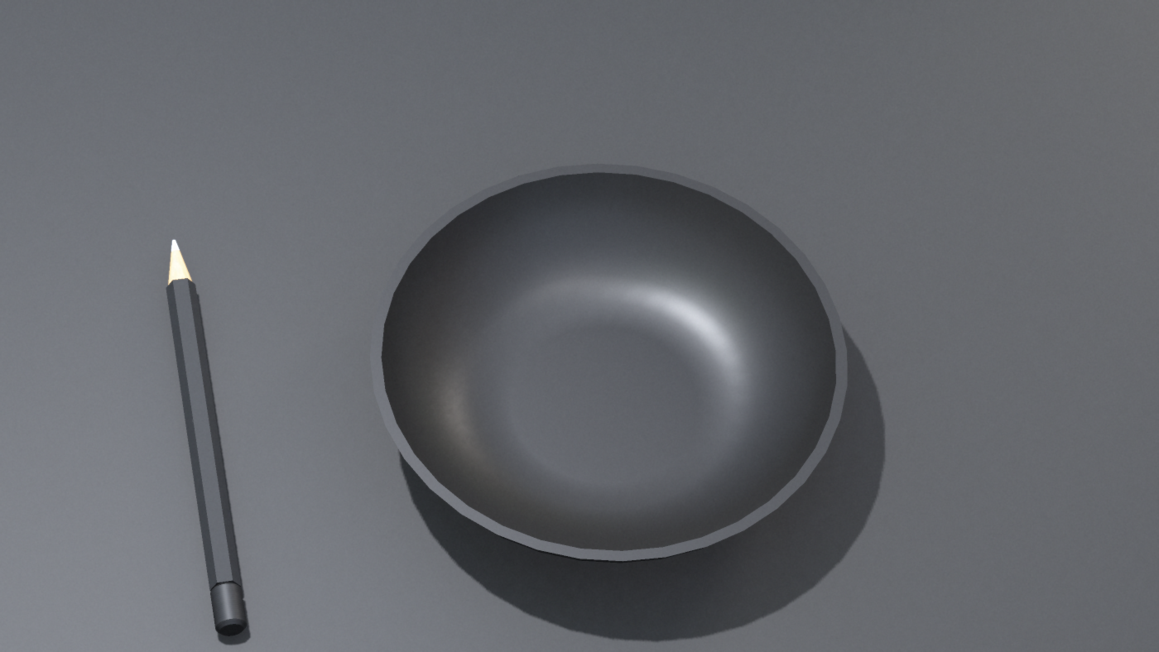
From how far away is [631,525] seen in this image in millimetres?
874

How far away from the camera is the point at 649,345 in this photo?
0.910m

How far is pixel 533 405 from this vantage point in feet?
2.944

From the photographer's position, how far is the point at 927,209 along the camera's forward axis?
0.946 metres

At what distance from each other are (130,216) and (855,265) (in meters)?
0.204

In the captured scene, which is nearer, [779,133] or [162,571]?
[162,571]

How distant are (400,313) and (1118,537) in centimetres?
20.1

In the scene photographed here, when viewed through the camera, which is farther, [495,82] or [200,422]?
[495,82]

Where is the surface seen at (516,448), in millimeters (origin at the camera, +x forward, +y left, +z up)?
(889, 17, -33)

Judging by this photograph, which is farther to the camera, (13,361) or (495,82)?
(495,82)

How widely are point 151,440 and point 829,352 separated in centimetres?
18.3

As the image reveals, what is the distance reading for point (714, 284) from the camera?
91.4 centimetres

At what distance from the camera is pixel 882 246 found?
0.938 metres

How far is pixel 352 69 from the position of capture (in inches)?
37.98

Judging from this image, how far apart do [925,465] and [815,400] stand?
38mm

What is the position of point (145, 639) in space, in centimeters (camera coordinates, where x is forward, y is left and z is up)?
(85.6, 11.2, -8.1)

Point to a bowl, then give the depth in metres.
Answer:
(608,362), 0.906 metres

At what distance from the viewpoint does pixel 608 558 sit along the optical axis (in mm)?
843
